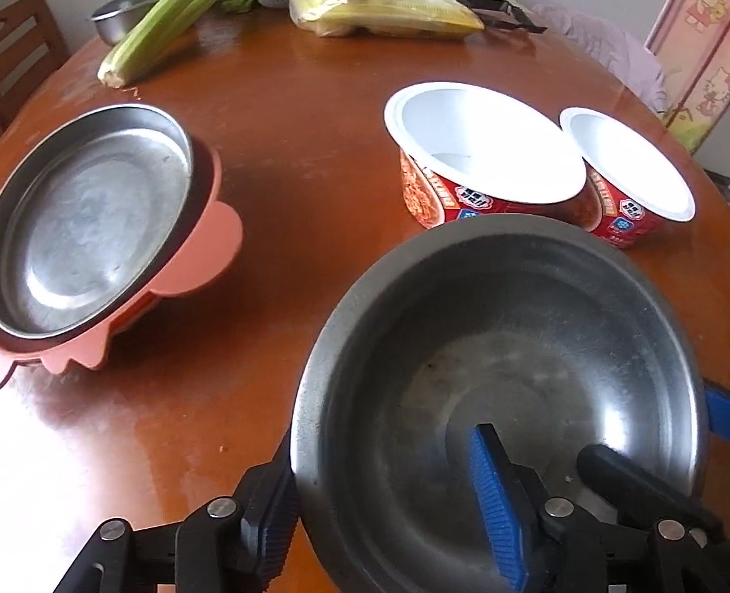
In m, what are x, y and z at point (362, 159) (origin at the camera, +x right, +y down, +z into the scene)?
(-0.002, -0.088, 0.239)

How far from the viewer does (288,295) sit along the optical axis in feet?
0.591

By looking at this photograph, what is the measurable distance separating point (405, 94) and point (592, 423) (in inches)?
7.35

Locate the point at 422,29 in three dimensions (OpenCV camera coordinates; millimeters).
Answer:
(56, -304, 361)

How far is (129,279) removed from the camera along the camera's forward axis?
0.514 feet

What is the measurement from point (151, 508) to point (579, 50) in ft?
2.550

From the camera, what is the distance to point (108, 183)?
17.6 centimetres

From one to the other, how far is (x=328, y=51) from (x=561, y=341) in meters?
0.351

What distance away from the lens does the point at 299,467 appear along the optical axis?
0.092m

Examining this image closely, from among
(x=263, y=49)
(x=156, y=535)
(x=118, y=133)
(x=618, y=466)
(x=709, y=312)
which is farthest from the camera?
(x=263, y=49)

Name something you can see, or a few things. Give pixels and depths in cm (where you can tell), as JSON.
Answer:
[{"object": "large steel bowl", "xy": [505, 380], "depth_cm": 14.2}, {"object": "small steel basin", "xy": [133, 8]}, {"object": "steel plate", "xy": [89, 216], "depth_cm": 16.9}, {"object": "pink dish", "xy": [196, 260], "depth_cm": 14.0}, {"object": "brown round table", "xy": [291, 128], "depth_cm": 25.5}]

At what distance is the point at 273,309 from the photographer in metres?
0.175

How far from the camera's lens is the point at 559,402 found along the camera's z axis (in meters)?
0.138

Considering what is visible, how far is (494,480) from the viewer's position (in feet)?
0.280

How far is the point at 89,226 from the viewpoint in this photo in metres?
0.167

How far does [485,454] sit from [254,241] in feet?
0.500

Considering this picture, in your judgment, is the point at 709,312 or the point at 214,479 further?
the point at 709,312

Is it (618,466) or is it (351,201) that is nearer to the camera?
(618,466)
